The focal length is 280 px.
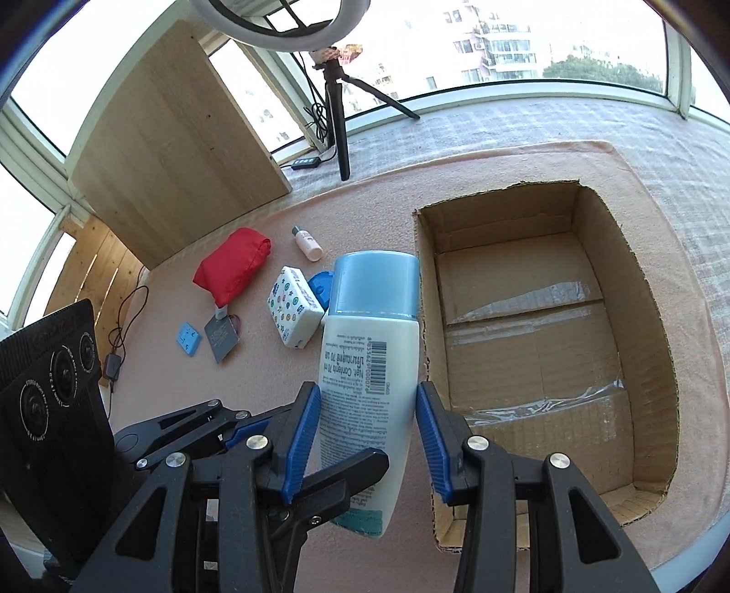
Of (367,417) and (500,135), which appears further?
(500,135)

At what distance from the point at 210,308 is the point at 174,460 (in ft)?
1.298

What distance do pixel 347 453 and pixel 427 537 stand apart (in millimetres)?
143

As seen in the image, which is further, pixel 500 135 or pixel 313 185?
pixel 313 185

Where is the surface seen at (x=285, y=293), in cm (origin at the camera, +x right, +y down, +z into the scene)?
(-8.3, -2.3, 28.0)

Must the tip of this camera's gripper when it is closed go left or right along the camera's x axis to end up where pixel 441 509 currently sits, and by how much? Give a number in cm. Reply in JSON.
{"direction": "right", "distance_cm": 4.5}

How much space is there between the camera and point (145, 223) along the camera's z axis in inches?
19.64

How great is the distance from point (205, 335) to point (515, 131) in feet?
1.861

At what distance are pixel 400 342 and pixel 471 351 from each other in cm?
12.9

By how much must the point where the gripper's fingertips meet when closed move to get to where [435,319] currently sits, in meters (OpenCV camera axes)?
(0.051, -0.034, 0.080)

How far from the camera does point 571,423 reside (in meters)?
0.159

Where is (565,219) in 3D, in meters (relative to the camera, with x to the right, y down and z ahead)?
(0.190, -0.093, 0.207)

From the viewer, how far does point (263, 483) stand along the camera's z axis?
0.064m

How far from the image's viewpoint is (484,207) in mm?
215

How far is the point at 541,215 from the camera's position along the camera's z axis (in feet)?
0.692

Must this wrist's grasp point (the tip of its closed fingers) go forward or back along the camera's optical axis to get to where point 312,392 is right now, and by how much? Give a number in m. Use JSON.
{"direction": "back", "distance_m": 0.018}

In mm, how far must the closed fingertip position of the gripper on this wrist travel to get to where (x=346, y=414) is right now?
20

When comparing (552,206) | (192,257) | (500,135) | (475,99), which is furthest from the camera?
(192,257)

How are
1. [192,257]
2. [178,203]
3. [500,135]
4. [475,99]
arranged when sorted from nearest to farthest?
[500,135] < [475,99] < [178,203] < [192,257]

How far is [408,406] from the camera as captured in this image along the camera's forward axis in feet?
0.371

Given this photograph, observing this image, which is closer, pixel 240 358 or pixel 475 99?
pixel 240 358

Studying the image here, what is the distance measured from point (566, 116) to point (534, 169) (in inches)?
7.81

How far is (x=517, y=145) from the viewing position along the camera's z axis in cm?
29.9

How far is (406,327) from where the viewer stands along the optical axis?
114mm

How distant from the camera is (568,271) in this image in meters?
0.204

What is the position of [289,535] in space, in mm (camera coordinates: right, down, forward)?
(-24, 69, 67)

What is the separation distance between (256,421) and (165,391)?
15.30 inches
